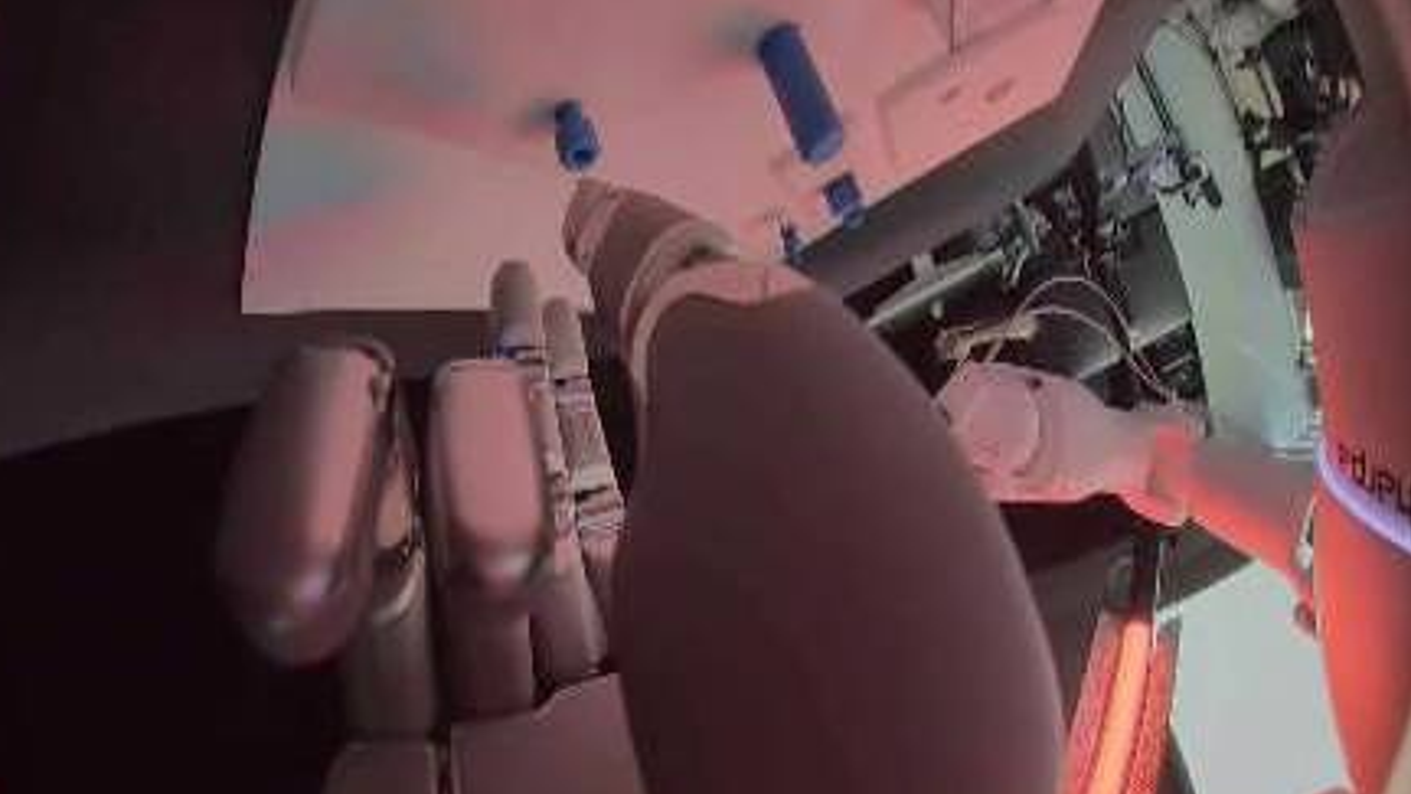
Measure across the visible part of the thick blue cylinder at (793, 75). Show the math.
Actual span ≈ 4.4 cm
Edge pixels: (773, 26), (828, 159)
Apparent span = √((828 − 773)² + (159 − 26)²) = 144 px
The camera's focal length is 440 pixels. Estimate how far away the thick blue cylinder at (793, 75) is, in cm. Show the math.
Distance from the camera = focal length × actual span / apparent span = 440 × 4.4 / 144 = 13.4 cm
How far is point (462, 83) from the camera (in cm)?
10.4
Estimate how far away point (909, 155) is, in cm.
27.1
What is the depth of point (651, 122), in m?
0.155
